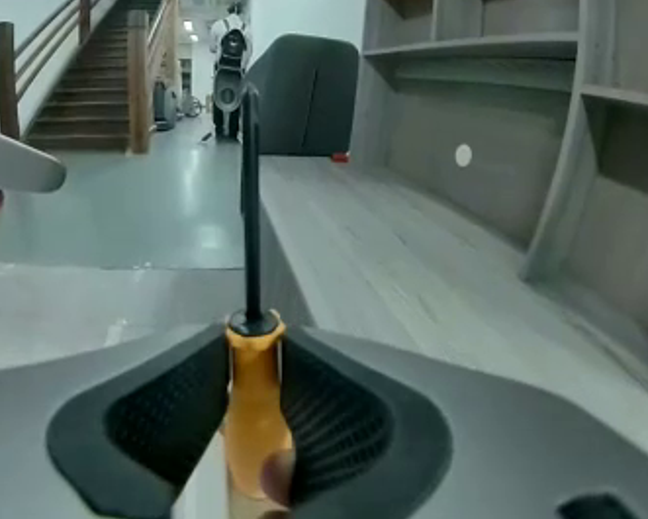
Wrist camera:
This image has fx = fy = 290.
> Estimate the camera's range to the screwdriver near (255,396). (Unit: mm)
About 115 mm.
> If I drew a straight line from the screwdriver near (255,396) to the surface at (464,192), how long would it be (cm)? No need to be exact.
About 67 cm.
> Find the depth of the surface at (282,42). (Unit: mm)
About 706 mm.
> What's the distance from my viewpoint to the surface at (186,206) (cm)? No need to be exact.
About 145 cm.
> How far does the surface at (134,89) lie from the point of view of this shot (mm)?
About 1879 mm.
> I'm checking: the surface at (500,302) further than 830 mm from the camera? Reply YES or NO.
NO.
